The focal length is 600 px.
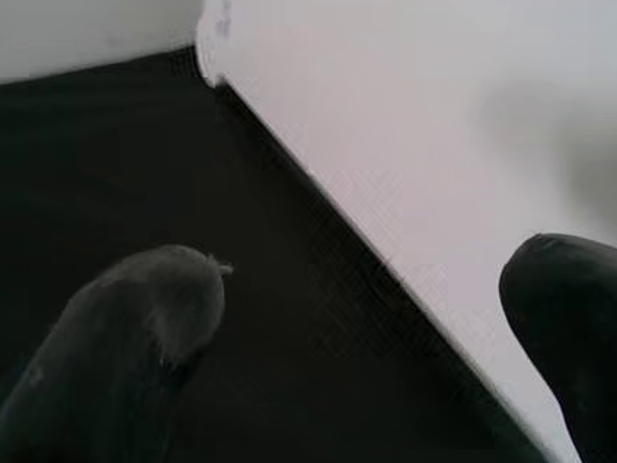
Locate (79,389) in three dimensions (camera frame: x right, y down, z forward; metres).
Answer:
(-0.024, 0.016, 0.061)

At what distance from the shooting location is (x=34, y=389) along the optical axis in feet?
0.20

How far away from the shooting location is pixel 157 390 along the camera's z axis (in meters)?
0.07

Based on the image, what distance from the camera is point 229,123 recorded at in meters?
0.48

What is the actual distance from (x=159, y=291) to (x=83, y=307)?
0.01 m

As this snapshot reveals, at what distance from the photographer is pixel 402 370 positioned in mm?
278

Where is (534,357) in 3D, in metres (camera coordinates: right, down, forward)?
(0.035, 0.019, 0.090)

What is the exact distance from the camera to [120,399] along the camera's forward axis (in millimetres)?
63

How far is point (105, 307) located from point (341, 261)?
26.7 cm

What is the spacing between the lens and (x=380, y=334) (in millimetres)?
295

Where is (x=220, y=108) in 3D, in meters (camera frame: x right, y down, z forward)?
(-0.075, -0.105, 0.506)

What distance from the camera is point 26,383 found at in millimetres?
62

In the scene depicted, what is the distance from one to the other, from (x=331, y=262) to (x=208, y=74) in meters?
0.27

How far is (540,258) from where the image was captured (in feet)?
0.29

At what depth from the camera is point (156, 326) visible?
7.4 centimetres

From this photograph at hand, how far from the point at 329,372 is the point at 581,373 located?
208mm

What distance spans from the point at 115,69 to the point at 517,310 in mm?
482
